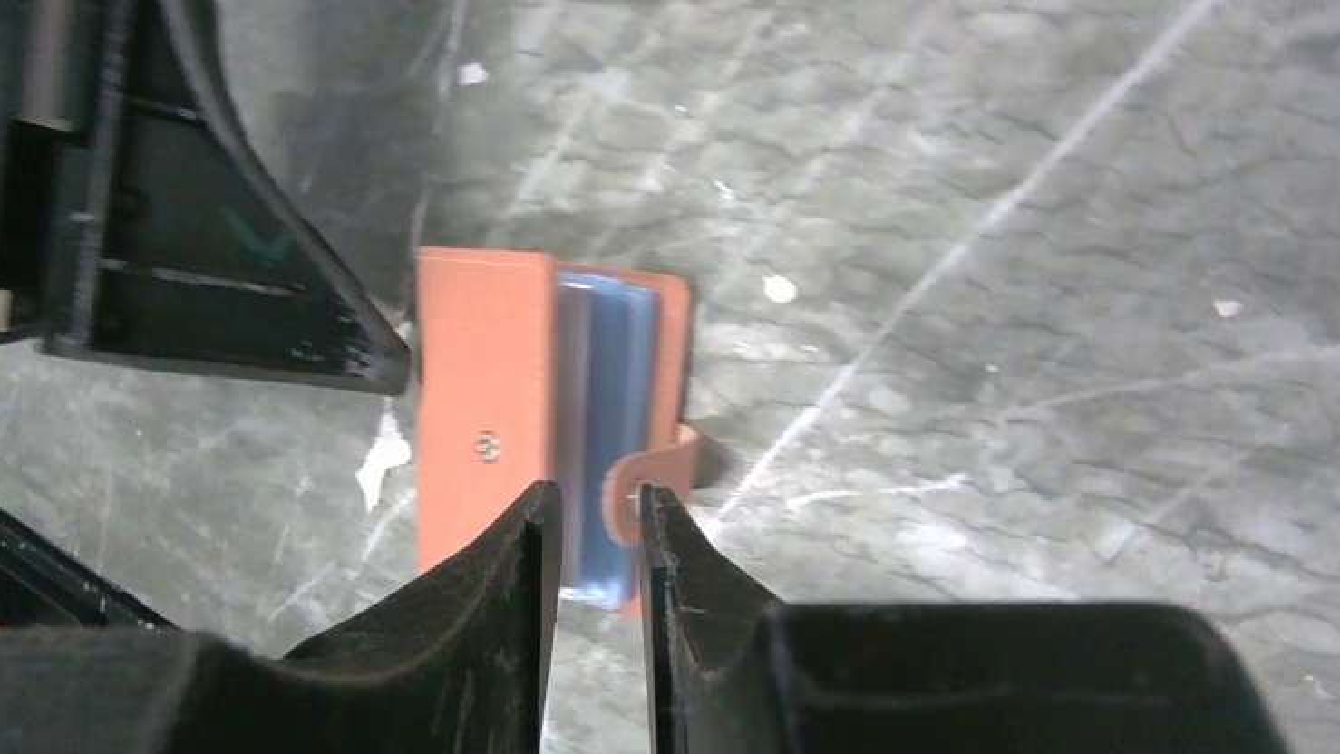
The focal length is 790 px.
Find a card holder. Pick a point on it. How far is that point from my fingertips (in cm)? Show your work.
Where the fingertips would meet: at (600, 501), depth ≈ 14.9 cm
Card holder: at (512, 305), depth ≈ 20.1 cm
Forward = object depth - fingertip depth = 20.1 - 14.9 = 5.2 cm
Right of the fingertips ≈ -2.5 cm
Down from the fingertips ≈ -4.3 cm
Straight-line distance = √(forward² + right² + down²) = √(5.2² + (-2.5)² + (-4.3)²) = 7.2 cm
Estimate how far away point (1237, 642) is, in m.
0.179
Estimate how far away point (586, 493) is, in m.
0.217
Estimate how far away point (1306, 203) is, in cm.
15.9
